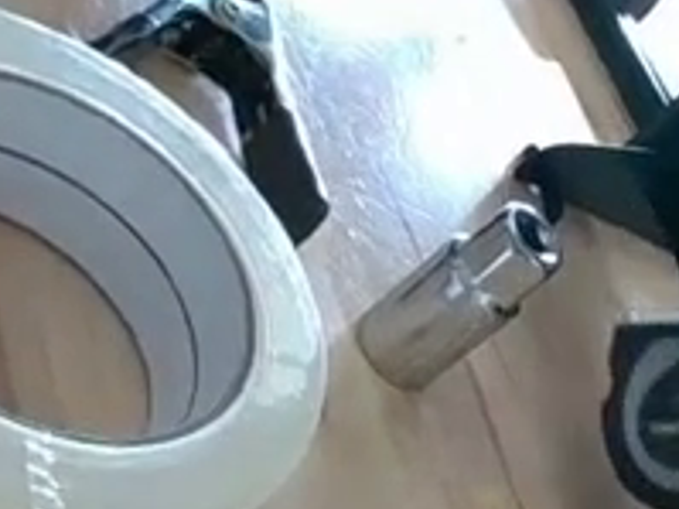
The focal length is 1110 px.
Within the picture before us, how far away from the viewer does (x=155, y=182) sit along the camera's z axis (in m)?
0.25

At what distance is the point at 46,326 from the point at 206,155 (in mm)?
50

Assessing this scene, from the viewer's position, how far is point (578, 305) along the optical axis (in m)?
0.41

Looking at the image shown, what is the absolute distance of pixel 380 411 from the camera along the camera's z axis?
0.30m

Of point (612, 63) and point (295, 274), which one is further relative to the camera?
point (612, 63)

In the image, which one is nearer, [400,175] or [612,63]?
[400,175]

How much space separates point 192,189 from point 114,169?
1.6 cm

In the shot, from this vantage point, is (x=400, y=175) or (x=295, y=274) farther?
(x=400, y=175)

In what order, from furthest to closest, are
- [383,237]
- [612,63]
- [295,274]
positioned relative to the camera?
[612,63], [383,237], [295,274]

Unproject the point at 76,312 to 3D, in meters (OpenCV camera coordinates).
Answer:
(-0.055, 0.013, 0.255)

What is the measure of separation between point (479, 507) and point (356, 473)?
0.144ft

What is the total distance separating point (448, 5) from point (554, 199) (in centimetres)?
10.8

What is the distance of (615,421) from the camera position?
0.33 m

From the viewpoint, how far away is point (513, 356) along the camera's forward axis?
14.24 inches

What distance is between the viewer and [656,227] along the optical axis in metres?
0.48

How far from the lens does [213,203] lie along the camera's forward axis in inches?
9.68

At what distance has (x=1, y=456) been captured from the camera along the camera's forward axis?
0.18m

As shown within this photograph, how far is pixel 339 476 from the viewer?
27.5 centimetres

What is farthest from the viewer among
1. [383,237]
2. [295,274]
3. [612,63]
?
[612,63]

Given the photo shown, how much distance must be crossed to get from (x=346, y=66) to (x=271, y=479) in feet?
0.74

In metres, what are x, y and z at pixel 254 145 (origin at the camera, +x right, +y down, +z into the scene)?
(-0.022, -0.030, 0.325)

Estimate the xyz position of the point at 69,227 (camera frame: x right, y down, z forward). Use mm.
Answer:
(-56, -5, 255)

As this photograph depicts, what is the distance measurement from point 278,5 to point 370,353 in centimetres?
14.5
